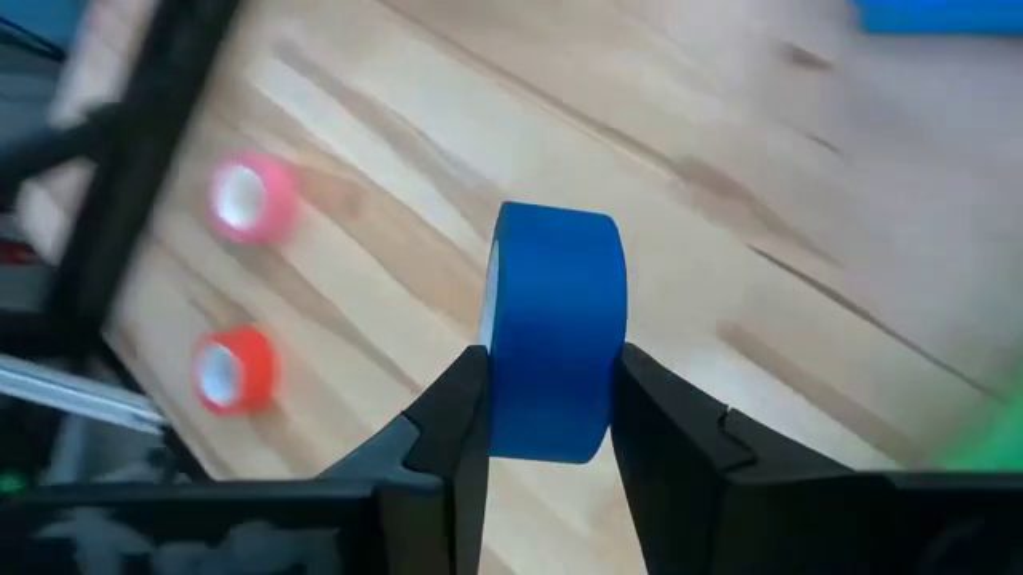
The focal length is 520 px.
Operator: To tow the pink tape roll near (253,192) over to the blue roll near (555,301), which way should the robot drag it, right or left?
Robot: right
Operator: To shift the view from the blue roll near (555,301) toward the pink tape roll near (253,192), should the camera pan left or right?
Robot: left
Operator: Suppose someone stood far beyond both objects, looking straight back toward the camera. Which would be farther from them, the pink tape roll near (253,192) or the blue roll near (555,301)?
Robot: the blue roll
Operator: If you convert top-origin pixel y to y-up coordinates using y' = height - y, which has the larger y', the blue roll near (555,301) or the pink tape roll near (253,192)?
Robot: the pink tape roll
